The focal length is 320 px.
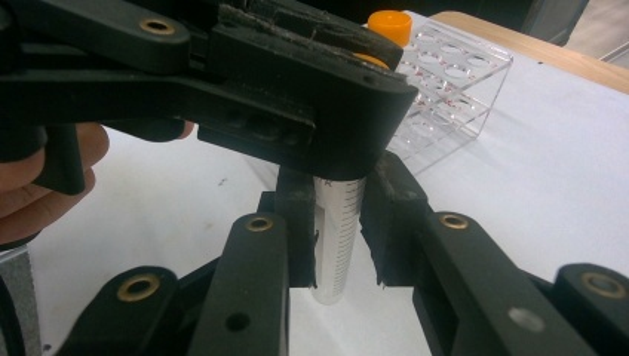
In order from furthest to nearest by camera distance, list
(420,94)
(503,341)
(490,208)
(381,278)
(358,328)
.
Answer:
(490,208)
(420,94)
(358,328)
(381,278)
(503,341)

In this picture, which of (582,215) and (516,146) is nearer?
(582,215)

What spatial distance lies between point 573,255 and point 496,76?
212mm

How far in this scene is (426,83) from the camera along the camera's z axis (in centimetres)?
21.2

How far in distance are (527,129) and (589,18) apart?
8.617ft

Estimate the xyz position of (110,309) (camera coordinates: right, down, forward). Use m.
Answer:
(-0.034, 0.022, 0.053)

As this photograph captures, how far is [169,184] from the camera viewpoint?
24.9 cm

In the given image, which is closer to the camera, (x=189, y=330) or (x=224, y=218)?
(x=189, y=330)

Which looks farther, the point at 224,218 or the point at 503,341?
the point at 224,218

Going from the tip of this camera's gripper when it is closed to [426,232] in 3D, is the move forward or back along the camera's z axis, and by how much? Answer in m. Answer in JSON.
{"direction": "back", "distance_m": 0.037}

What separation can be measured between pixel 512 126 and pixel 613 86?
0.18 m

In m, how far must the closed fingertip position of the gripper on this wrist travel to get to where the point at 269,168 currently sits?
0.15

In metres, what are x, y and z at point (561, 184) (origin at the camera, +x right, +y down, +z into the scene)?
(0.183, 0.005, 0.237)

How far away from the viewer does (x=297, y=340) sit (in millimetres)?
171

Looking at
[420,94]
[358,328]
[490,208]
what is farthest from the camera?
[490,208]

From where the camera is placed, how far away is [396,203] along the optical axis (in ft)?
0.25

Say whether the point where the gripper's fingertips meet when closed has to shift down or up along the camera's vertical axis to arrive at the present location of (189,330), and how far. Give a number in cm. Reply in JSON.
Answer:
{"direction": "down", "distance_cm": 2.3}

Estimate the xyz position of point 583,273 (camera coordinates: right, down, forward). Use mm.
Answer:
(51, 18, 60)

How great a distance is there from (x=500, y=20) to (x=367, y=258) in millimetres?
1453

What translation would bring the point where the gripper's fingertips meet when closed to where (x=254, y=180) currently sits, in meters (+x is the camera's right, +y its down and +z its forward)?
(-0.055, -0.005, 0.137)

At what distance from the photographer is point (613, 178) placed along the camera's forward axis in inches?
9.43

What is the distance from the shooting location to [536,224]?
0.21 meters

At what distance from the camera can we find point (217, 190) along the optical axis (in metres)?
0.24

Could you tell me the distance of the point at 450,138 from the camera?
0.27m

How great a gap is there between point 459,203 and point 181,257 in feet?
0.63

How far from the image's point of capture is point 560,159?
0.835 ft

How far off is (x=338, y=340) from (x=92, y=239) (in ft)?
0.58
